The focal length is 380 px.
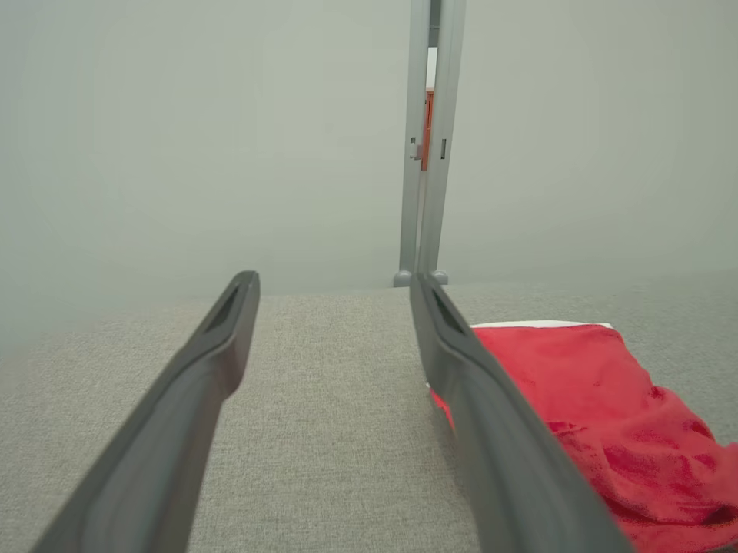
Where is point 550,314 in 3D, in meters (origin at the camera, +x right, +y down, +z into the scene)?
(0.186, 0.039, 0.411)

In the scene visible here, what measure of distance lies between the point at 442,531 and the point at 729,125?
0.923 meters

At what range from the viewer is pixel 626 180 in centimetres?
75.7

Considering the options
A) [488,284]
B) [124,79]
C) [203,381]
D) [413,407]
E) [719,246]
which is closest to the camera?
[203,381]

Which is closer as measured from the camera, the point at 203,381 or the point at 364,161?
the point at 203,381

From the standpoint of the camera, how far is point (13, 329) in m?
0.712

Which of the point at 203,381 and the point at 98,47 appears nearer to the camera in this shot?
the point at 203,381

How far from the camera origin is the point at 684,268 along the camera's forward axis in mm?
876

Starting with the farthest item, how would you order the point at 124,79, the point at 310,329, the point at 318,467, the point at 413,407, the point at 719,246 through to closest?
the point at 719,246
the point at 124,79
the point at 310,329
the point at 413,407
the point at 318,467

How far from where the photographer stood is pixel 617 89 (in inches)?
26.55

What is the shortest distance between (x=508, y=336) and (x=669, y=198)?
2.420 ft

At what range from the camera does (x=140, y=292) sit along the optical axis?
720mm

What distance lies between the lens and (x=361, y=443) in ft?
0.850

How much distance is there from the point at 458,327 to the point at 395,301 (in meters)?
0.350

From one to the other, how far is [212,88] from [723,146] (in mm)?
947

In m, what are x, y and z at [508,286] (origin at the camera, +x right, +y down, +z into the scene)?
(0.167, 0.012, 0.476)

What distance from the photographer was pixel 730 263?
0.885 metres

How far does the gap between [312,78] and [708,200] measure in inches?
32.25

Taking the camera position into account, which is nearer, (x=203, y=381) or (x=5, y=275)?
(x=203, y=381)

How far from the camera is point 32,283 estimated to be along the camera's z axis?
0.674 metres

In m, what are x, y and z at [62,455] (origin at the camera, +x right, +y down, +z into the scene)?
(-0.215, 0.128, 0.237)

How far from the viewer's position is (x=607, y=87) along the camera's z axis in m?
0.670

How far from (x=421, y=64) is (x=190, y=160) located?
1.394 ft
